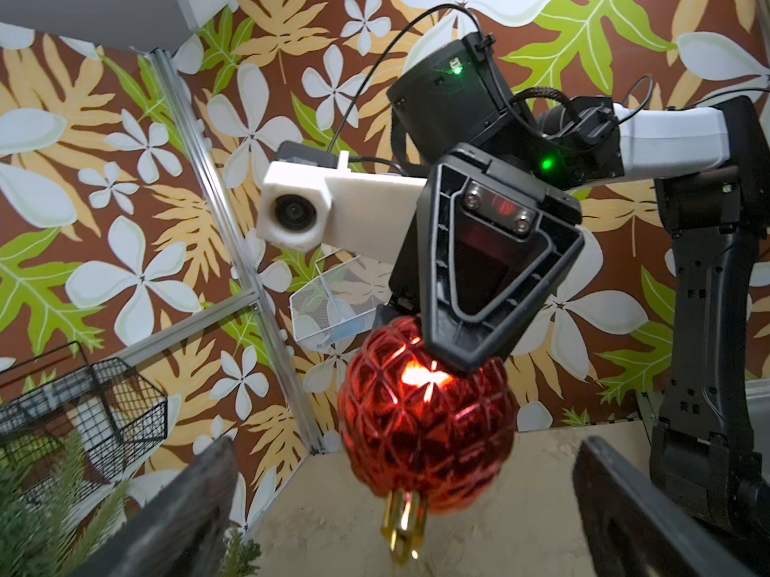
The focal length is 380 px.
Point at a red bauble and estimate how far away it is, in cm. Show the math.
Position in the image: (427, 426)
Opposite edges: (344, 382), (504, 459)
Apparent span = sqrt((504 - 344)^2 + (459 - 382)^2) = 178 px
Real span ≈ 4.9 cm
Depth = focal length * real span / apparent span = 380 * 4.9 / 178 = 10.5 cm
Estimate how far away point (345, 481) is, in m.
0.761
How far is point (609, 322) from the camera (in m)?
0.662
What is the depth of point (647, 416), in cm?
62.3
